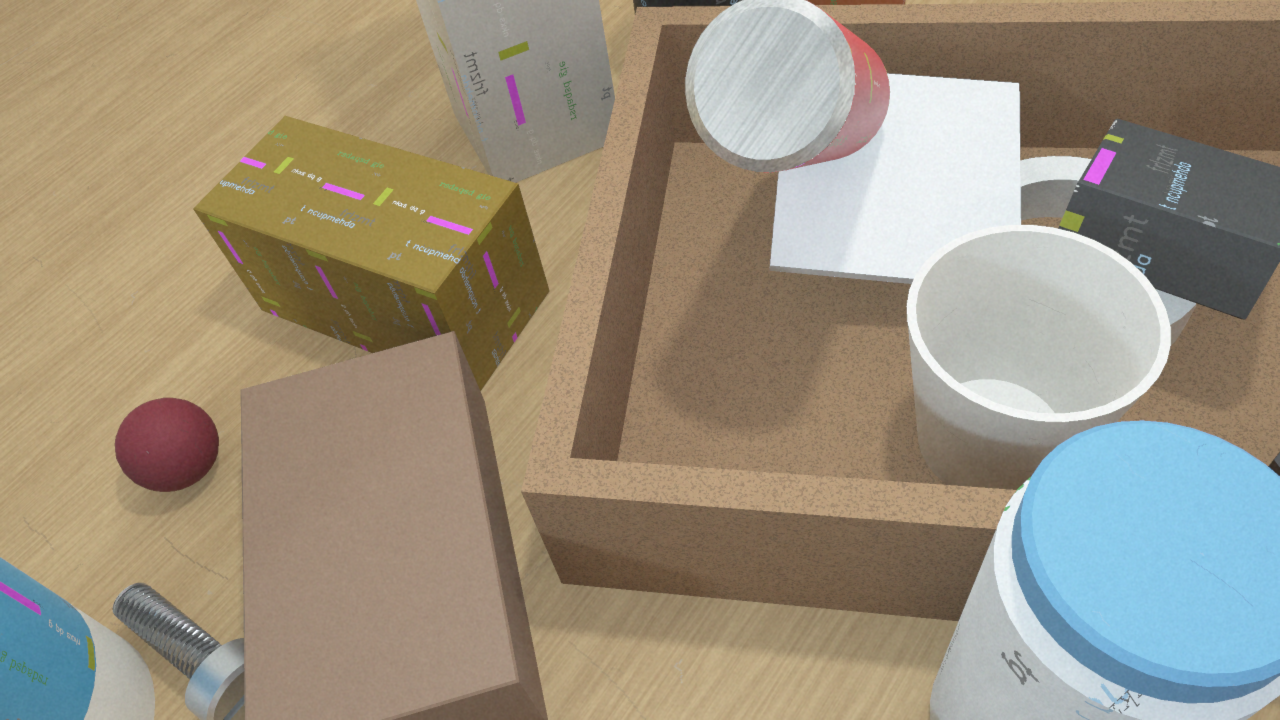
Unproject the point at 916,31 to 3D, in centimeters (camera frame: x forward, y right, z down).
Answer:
(44.0, 12.4, -14.7)

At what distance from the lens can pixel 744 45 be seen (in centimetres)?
29.8

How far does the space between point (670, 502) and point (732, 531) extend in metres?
0.025

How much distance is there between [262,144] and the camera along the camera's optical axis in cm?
44.2

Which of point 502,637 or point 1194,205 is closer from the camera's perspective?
point 502,637

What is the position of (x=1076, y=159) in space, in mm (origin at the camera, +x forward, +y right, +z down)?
(442, 197, -91)

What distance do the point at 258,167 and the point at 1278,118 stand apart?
1.518ft

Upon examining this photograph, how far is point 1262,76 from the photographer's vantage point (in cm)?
43.3

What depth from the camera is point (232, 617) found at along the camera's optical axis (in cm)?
38.7

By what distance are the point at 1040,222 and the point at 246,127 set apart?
1.424ft

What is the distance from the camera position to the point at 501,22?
1.449 feet

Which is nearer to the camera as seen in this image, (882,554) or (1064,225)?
(882,554)

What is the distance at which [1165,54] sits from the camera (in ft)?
1.415

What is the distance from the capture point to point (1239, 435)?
0.381 metres

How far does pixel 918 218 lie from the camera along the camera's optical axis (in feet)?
1.356

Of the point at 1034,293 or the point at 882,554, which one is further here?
the point at 1034,293

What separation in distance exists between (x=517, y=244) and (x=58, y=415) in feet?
0.764

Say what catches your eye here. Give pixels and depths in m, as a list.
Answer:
- can [784,86]: 0.297 m
